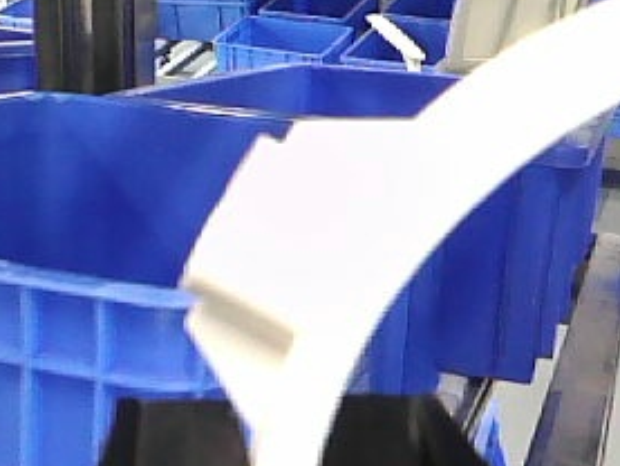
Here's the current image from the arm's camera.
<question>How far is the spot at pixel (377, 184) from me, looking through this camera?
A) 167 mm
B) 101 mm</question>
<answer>B</answer>
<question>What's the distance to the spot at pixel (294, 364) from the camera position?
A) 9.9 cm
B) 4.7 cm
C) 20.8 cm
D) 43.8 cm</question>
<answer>A</answer>
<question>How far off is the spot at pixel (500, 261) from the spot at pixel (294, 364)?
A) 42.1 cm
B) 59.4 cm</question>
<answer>B</answer>
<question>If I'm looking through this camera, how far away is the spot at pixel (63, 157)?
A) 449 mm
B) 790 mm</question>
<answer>B</answer>
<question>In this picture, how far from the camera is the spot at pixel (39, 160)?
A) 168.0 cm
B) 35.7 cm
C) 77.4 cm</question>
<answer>C</answer>
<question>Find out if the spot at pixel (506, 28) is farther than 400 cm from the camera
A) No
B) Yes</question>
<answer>A</answer>
